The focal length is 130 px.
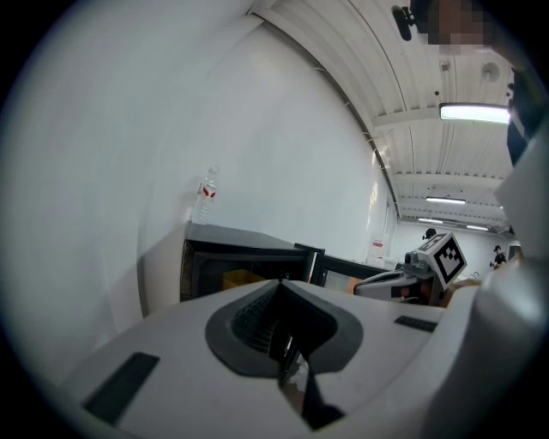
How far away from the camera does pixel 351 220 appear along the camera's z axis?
4.574 feet

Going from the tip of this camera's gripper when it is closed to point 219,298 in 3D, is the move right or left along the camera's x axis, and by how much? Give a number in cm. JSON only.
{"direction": "left", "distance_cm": 4.4}

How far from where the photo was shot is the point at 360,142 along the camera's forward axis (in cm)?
147.6

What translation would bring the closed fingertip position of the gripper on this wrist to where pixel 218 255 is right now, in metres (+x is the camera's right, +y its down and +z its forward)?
(-0.123, 0.020, 0.128)

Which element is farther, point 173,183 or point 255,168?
point 255,168

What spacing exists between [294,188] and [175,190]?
65.4 cm

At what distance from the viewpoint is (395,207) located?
363.5cm

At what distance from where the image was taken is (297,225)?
34.05 inches

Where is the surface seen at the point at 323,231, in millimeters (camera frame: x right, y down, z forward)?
(402, 111, 1062)

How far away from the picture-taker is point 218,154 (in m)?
0.527

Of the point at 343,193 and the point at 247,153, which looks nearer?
the point at 247,153

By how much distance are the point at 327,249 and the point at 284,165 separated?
829 mm

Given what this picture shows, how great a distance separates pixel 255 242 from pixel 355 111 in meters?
2.076

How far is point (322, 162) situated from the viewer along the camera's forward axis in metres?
0.970

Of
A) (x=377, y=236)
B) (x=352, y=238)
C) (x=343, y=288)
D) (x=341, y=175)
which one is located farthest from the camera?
(x=377, y=236)

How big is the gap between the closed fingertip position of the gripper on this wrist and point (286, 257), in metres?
0.253

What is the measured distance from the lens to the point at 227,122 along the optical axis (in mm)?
522

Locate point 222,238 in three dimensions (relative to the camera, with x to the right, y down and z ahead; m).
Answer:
(-0.129, 0.050, 0.293)

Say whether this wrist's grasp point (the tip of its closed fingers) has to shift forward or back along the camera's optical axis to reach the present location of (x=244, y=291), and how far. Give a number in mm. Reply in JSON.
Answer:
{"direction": "back", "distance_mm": 26}

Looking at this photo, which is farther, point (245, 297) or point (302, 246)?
point (302, 246)

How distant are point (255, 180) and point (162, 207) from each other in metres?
0.445

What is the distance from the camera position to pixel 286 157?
75.4 centimetres

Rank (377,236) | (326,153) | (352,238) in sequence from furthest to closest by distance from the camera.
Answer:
(377,236), (352,238), (326,153)

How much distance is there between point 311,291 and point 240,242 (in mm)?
248

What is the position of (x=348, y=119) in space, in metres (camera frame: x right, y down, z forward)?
(0.893, -1.225, 1.250)

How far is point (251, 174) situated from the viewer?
636 millimetres

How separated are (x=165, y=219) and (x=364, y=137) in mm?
2458
